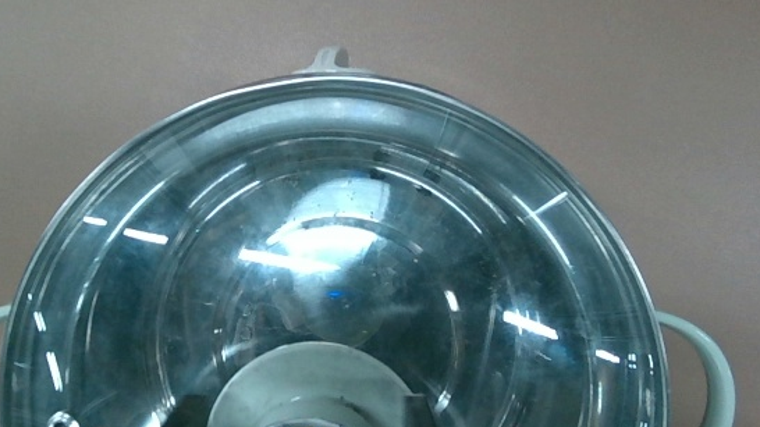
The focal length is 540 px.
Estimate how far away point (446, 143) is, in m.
0.192
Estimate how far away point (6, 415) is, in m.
0.199
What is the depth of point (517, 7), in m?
0.314
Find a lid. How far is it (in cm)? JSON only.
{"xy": [357, 210], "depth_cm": 20.8}
